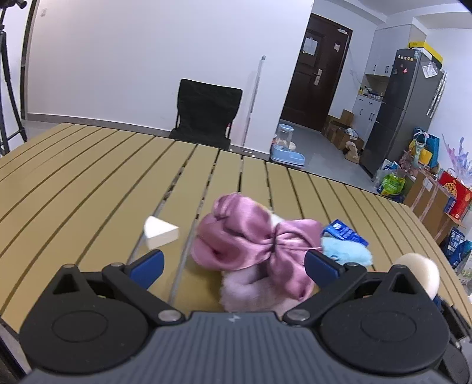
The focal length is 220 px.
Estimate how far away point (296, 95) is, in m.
3.48
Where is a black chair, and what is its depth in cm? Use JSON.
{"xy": [206, 112], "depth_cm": 115.6}
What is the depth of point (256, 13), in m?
1.17
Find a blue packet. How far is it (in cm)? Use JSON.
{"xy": [344, 232], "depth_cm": 32.2}
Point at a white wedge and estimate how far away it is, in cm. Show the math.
Pixel: (161, 232)
Edges: (142, 229), (172, 242)
Size in pixels = sqrt((172 - 142)^2 + (242 - 229)^2) = 33 px
Actual size: about 4.0 cm
Depth = focal length * actual size / size in pixels = 220 * 4.0 / 33 = 26.7 cm
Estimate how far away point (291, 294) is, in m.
0.17
